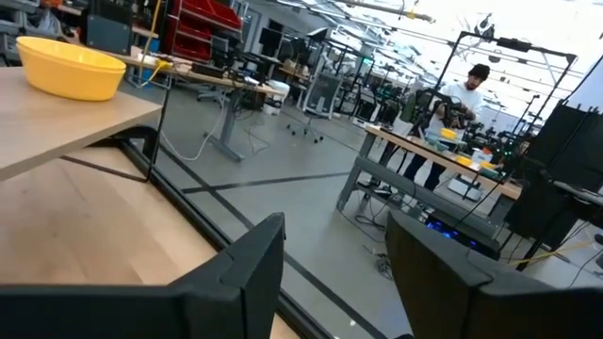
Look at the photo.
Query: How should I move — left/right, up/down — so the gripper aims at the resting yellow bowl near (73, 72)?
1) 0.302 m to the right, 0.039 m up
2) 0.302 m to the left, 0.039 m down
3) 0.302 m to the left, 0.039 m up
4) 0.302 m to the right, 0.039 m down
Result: 3) 0.302 m to the left, 0.039 m up
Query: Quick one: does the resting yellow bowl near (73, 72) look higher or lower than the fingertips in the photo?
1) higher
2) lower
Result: 1) higher
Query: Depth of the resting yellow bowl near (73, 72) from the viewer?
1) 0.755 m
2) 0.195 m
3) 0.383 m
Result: 3) 0.383 m
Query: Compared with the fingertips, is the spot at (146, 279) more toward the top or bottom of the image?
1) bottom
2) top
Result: 1) bottom
